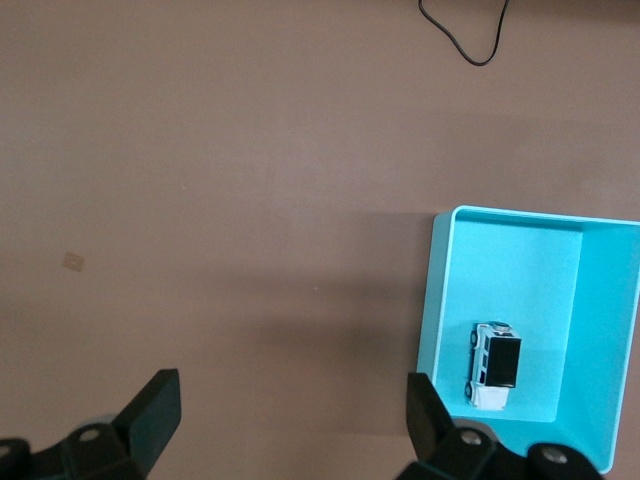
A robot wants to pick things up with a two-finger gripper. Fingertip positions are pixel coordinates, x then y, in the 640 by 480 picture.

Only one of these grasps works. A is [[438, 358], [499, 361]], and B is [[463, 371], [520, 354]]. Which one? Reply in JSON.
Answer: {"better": "B", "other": "finger_hits_object"}

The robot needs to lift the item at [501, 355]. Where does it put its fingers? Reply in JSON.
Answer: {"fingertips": [[459, 370], [520, 372]]}

